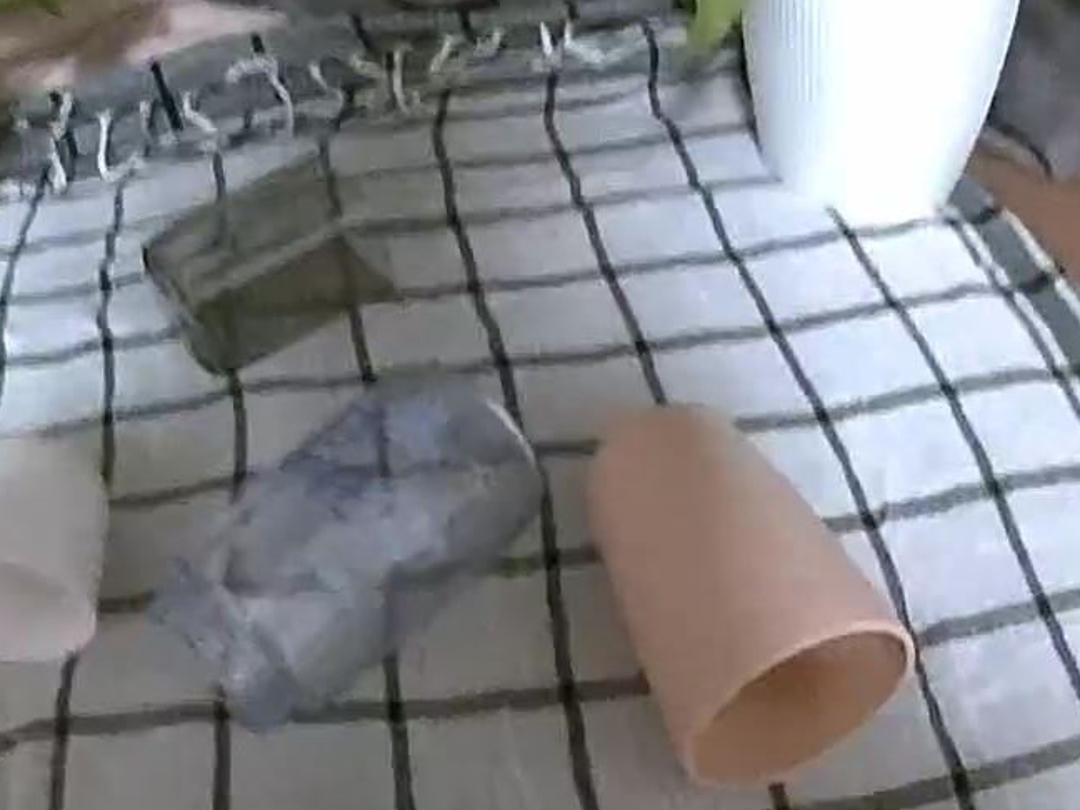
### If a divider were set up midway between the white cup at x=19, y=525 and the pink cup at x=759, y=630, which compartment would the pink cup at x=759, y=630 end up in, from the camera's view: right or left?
right

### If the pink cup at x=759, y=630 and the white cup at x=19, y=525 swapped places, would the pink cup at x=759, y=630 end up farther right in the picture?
no

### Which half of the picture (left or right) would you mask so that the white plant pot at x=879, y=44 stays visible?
left

